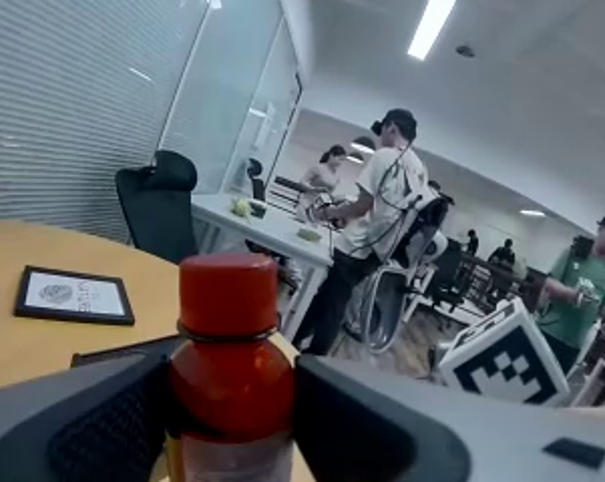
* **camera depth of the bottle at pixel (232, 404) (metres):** 0.08
